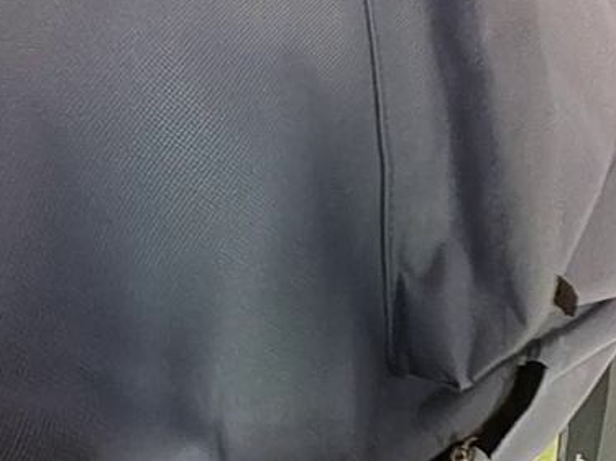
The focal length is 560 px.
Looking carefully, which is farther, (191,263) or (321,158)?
(321,158)

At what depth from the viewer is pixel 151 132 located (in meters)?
0.125

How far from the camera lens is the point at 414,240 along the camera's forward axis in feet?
0.609

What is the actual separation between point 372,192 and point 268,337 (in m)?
0.057

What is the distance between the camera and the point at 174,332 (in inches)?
5.10

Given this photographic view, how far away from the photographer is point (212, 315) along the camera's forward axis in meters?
0.137

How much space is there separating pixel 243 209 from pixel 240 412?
0.176ft

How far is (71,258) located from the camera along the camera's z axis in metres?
0.112

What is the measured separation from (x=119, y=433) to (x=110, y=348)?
0.020 m

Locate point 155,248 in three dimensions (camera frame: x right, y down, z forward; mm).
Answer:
(-35, 4, 127)

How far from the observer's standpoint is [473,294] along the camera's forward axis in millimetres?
185

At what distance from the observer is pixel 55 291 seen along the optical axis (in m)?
0.109

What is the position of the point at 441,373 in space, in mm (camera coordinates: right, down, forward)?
(46, 48, 184)

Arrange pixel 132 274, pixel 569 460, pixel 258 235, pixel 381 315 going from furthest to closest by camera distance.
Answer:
pixel 569 460, pixel 381 315, pixel 258 235, pixel 132 274

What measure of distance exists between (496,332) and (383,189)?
63 mm

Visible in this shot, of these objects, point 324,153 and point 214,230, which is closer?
point 214,230

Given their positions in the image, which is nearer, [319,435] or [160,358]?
[160,358]

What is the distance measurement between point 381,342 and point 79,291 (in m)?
0.105

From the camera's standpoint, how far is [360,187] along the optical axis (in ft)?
0.565

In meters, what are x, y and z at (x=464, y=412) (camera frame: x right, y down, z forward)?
(0.056, 0.064, 0.186)

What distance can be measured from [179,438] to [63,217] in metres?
0.060

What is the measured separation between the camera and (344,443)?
167 mm

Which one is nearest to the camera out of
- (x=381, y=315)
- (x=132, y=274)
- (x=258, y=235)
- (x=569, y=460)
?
(x=132, y=274)
